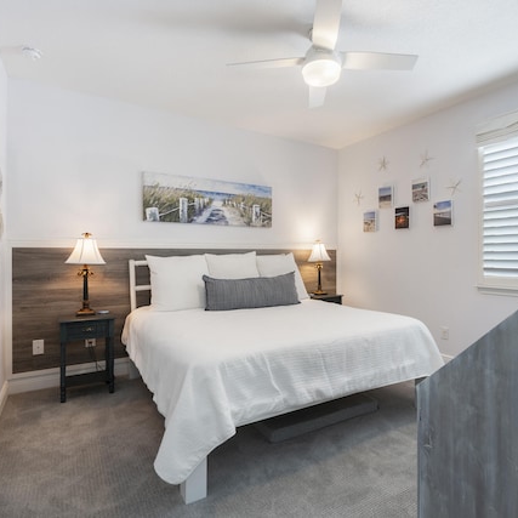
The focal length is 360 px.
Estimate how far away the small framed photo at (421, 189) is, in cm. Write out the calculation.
Edges: (420, 180), (420, 202)
Actual size: about 22.7 cm
Size in pixels = 202 - 180 = 22 px
Distance from the camera = focal length * actual size / size in pixels = 360 * 22.7 / 22 = 371.5 cm
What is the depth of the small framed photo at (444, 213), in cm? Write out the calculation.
Edges: (442, 200), (442, 226)
Actual size: about 24.7 cm
Size in pixels = 226 - 200 = 26 px
Distance from the camera = focal length * actual size / size in pixels = 360 * 24.7 / 26 = 342.0 cm
